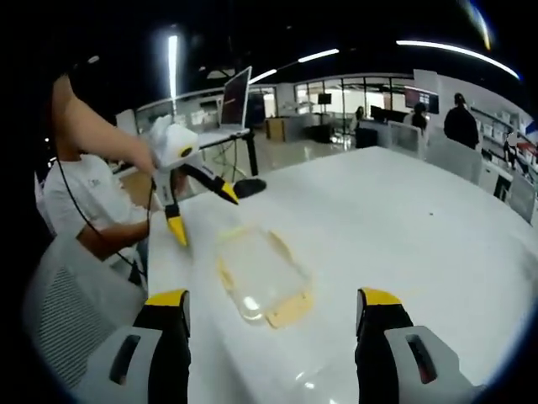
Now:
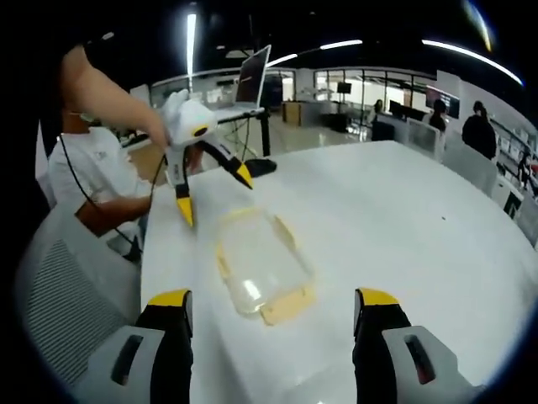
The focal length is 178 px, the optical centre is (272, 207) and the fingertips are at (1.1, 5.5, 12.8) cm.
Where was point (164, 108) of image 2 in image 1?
[151, 132]
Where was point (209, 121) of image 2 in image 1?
[194, 141]
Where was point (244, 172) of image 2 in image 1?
[228, 190]
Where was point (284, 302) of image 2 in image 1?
[287, 306]
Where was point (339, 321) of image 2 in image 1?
[340, 321]
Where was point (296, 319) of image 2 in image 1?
[298, 321]
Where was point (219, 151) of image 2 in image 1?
[203, 173]
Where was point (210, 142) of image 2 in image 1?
[193, 165]
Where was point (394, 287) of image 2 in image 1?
[393, 287]
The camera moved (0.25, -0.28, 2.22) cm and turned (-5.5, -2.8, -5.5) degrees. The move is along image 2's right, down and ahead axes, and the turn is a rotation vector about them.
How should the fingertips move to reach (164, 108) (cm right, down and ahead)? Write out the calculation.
Match in image 1: (151, 132)
Lens distortion: too large to triangulate
Depth by eye ≈ 19.2 cm
Right of the camera ≈ -15.4 cm
Down from the camera ≈ -14.1 cm
Offset = (right, down, depth) - fingertips = (-15.4, -14.1, 19.2) - (1.1, 5.5, 12.8) = (-16.5, -19.6, 6.4) cm
If I closed now, would that point be between the fingertips? no
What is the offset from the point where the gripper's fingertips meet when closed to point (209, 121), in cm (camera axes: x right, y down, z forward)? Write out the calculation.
Match in image 1: (194, 141)
Lens distortion: too large to triangulate
Depth by eye ≈ 22.0 cm
Right of the camera ≈ -8.8 cm
Down from the camera ≈ -12.1 cm
Offset = (right, down, depth) - fingertips = (-8.8, -12.1, 22.0) - (1.1, 5.5, 12.8) = (-9.9, -17.6, 9.2) cm
If I closed now, would that point be between the fingertips? no
